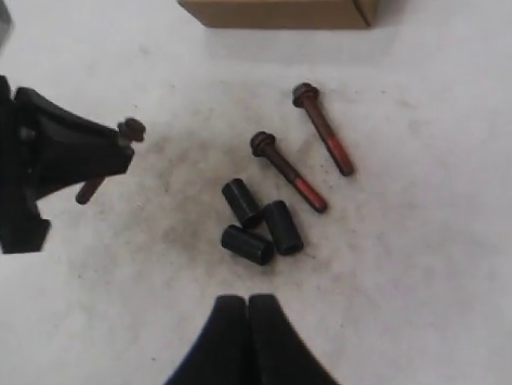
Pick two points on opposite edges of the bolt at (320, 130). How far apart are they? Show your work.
Physical size ≈ 7.1 cm
Edge pixels: (300, 85), (341, 174)
Size in pixels = sqrt((341 - 300)^2 + (174 - 85)^2) = 98 px
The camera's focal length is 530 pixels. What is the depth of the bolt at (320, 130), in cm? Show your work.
Distance = focal length * physical size / size in pixels = 530 * 7.1 / 98 = 38.4 cm
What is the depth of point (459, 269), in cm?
30.6
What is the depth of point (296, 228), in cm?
35.5
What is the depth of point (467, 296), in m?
0.300
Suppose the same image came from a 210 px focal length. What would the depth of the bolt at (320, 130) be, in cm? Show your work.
Distance = focal length * physical size / size in pixels = 210 * 7.1 / 98 = 15.2 cm
